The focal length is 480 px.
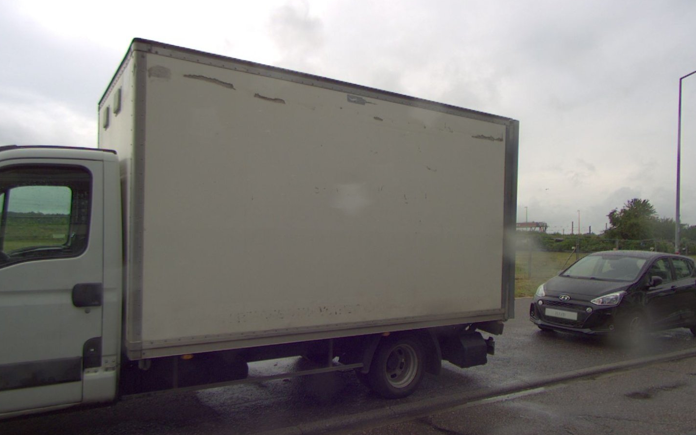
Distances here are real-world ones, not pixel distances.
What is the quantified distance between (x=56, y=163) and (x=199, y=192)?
0.99 meters

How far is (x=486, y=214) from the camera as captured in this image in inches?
216

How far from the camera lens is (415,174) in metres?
4.86

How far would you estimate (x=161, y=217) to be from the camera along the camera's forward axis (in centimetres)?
346

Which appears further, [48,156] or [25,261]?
[48,156]

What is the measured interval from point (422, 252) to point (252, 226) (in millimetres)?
1858

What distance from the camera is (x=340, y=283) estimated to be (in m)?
4.34

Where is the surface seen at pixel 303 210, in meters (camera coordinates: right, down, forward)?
(-0.39, -0.06, 4.13)

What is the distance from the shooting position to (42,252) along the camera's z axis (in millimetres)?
3104

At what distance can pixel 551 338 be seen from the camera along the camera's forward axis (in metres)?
8.19

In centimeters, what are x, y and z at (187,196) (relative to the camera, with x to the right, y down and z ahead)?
(-121, -15, 356)

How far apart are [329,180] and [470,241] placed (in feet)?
6.35

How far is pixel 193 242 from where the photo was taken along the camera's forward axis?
11.8 feet

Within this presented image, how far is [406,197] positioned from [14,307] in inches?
134

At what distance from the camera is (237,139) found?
3785 mm

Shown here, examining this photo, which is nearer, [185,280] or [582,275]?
[185,280]

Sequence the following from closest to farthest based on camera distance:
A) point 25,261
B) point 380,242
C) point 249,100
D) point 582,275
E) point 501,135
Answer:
1. point 25,261
2. point 249,100
3. point 380,242
4. point 501,135
5. point 582,275

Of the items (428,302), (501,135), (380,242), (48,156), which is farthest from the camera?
(501,135)

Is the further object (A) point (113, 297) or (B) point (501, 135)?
(B) point (501, 135)

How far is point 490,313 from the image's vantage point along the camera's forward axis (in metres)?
5.57

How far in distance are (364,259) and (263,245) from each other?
3.49ft

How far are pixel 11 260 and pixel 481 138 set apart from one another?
4.54 metres

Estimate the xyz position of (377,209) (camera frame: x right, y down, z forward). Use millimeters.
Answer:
(279, -77, 4581)
